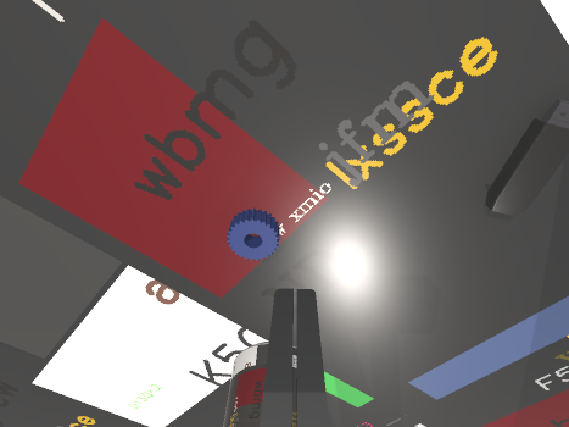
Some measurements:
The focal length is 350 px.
Tell me the distance from the viewpoint to the gear at [254, 243]. Measure in mm.
170
Tell me the distance from the viewpoint to the surface at [24, 121]. Measure in mm.
146
Tell me the distance from the viewpoint to the surface at [306, 29]. Measure in mm.
124
